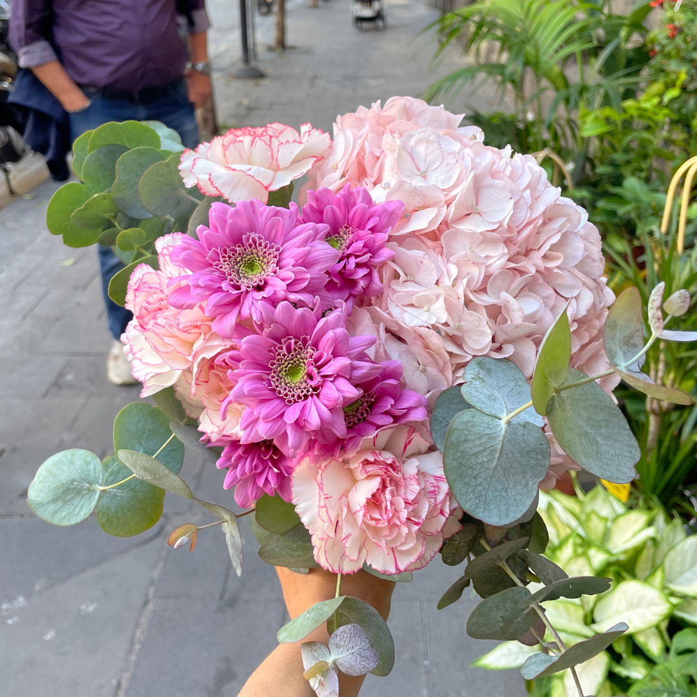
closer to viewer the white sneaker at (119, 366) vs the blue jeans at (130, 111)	blue jeans
